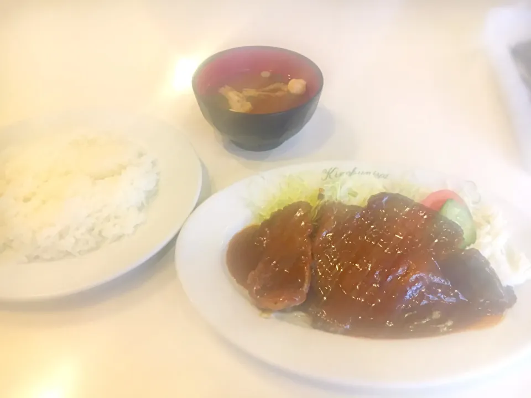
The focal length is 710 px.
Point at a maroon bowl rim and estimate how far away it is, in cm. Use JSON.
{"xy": [260, 46], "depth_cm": 66.9}
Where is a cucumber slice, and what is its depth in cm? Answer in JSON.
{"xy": [460, 219], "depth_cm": 53.3}
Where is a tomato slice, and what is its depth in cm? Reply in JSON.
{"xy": [441, 199], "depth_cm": 54.9}
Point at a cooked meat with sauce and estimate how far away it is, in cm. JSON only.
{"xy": [378, 270], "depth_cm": 49.7}
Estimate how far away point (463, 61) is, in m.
0.770
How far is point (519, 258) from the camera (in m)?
0.499
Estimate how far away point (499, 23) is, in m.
0.820
